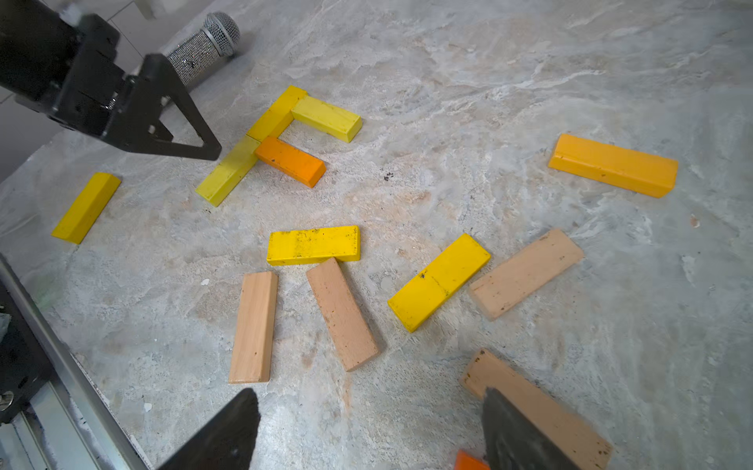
The propped yellow block at (74, 226), left or right of the fingertips, and how much? No need to be exact. Left: 354 millimetres
The yellow bar at (239, 160): how far in front of the fingers, along the direction the hand points? No need to be exact. 268 millimetres
What is the separation between the fingertips and the orange bar at (294, 162)? No need to be exact. 266 millimetres
Figure out whether the yellow bar at (239, 160) lies left or right of the hand. Left
Along the line the hand is pointing, how far ahead of the fingertips does the propped yellow block at (74, 226) lie? No need to be exact. 233 millimetres
